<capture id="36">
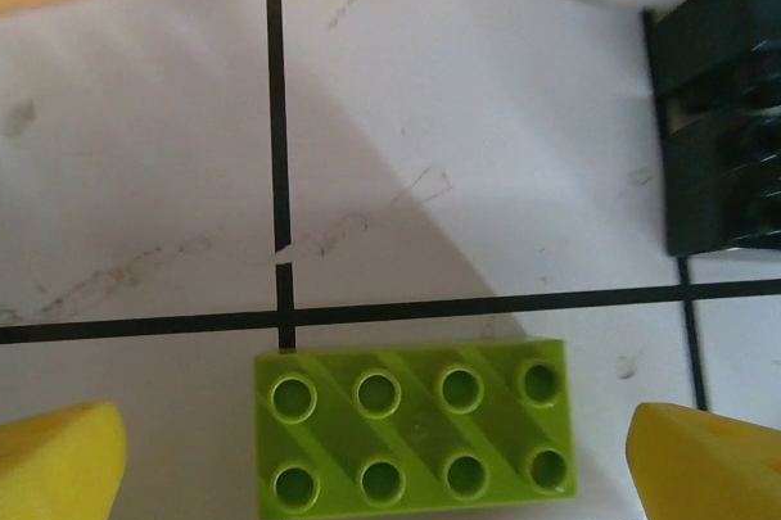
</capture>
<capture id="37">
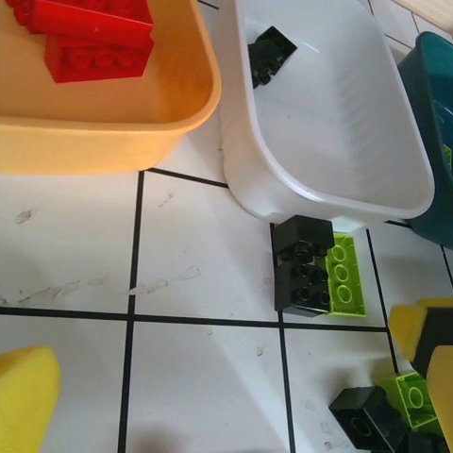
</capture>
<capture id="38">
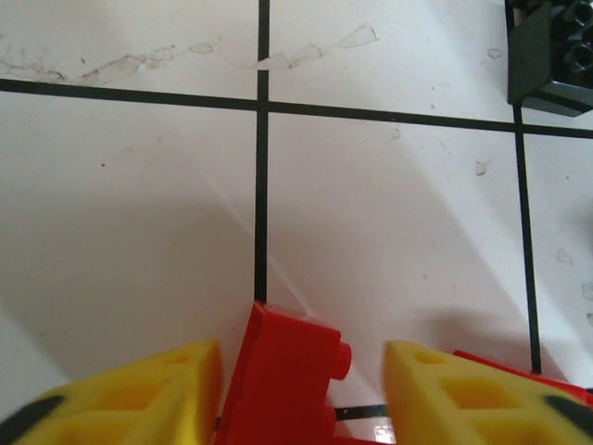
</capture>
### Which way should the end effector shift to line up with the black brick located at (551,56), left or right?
Right

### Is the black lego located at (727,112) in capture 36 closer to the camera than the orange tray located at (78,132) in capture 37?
Yes

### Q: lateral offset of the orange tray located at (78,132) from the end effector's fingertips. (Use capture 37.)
Left 2.9 inches

